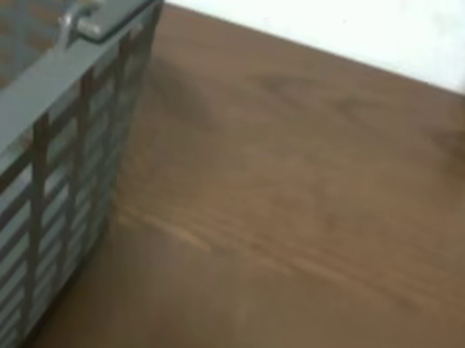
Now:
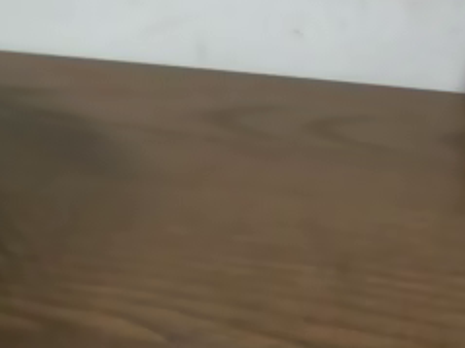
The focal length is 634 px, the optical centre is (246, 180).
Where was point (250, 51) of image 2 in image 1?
[305, 27]
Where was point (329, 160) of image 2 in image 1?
[343, 138]
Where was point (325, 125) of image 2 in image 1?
[348, 106]
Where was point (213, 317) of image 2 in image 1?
[242, 241]
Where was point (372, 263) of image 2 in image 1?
[350, 224]
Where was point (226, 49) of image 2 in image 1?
[287, 22]
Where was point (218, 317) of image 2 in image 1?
[246, 242]
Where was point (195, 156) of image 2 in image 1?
[248, 117]
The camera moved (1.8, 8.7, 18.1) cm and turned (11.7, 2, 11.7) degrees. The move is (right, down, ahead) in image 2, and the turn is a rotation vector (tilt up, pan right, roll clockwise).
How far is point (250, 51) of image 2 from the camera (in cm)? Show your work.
Match in image 1: (305, 27)
Lens distortion: small
With the camera's turn undone = (305, 27) rotated by (-11.7, -2, -11.7) degrees = (263, 152)
Disparity in y = 152 - 51 = 101 px
Pixels from centre = 152 - 180 = -28 px
Depth = (focal length × move down - pixels from centre × move ahead) / disparity = (634 × 8.7 - (-28) × 18.1) / 101 = (5515.8 - (-506.8)) / 101 = 6022.6 / 101 = 59.6 cm
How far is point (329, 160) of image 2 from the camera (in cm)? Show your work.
Match in image 1: (343, 138)
Lens distortion: small
With the camera's turn undone = (343, 138) rotated by (-11.7, -2, -11.7) degrees = (324, 250)
Disparity in y = 250 - 160 = 90 px
Pixels from centre = 250 - 180 = 70 px
Depth = (focal length × move down - pixels from centre × move ahead) / disparity = (634 × 8.7 - 70 × 18.1) / 90 = (5515.8 - 1267) / 90 = 4248.8 / 90 = 47.2 cm
